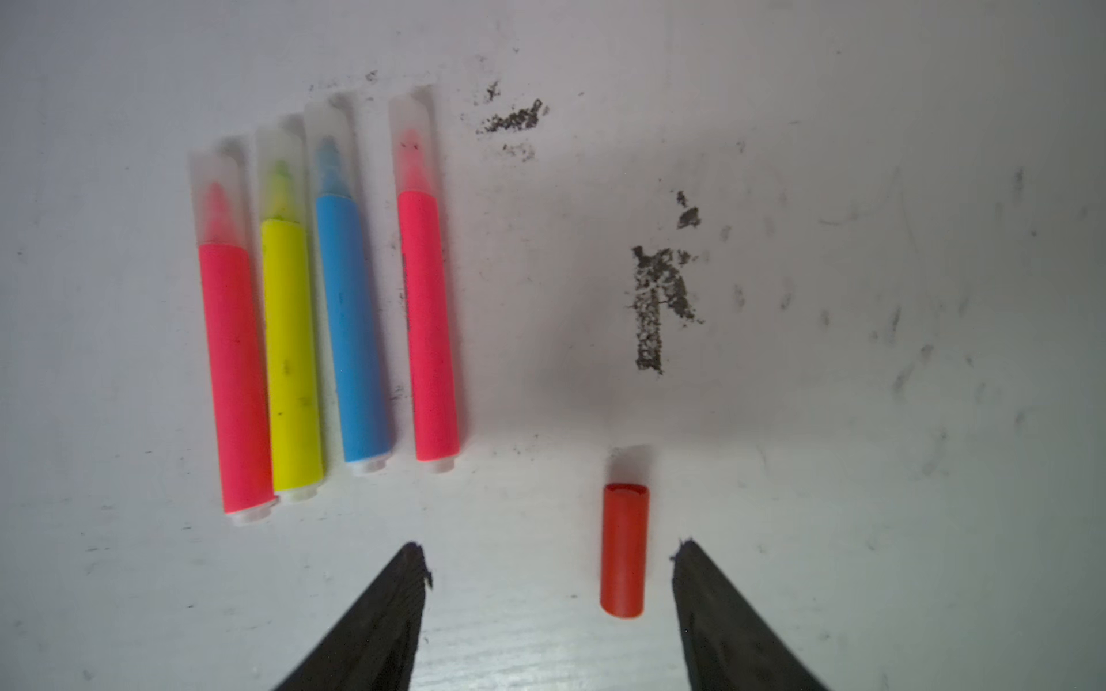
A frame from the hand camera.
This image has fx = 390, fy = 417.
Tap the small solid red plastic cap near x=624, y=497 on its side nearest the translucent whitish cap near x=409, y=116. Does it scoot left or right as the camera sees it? right
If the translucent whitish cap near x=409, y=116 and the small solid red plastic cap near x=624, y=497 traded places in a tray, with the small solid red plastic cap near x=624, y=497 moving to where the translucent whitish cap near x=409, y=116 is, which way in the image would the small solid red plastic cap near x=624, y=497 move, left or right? left
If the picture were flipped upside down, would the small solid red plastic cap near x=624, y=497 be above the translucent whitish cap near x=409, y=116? yes
